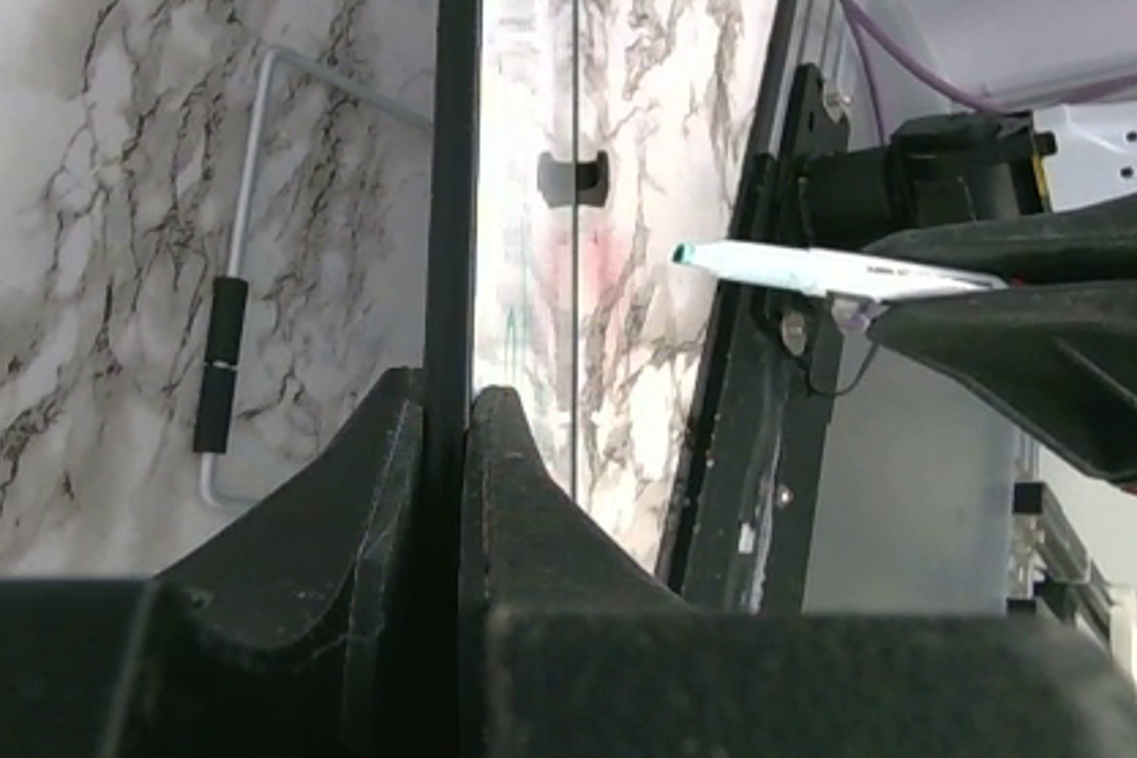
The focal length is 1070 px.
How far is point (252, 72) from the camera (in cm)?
35.2
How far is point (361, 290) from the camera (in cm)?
37.9
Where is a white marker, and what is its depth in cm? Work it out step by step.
Position in the image: (800, 271)
Opposite edges: (674, 259), (988, 289)
Apparent span = sqrt((988 - 674)^2 + (289 - 259)^2) = 315 px
Actual span ≈ 6.9 cm
Depth = focal length * actual span / apparent span = 1070 * 6.9 / 315 = 23.4 cm
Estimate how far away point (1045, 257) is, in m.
0.228
